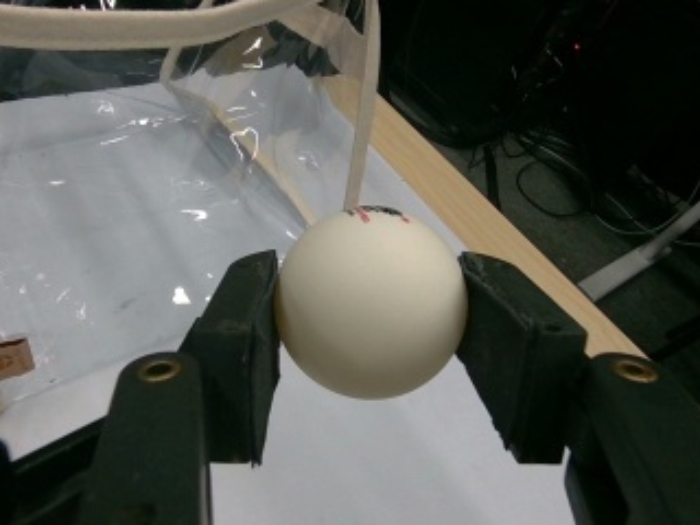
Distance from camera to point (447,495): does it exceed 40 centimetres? No
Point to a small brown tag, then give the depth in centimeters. (7,357), 22 centimetres
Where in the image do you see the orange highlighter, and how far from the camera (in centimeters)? The camera can't see the orange highlighter from here.
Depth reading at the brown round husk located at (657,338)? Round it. This image doesn't seem to have a brown round husk in it.
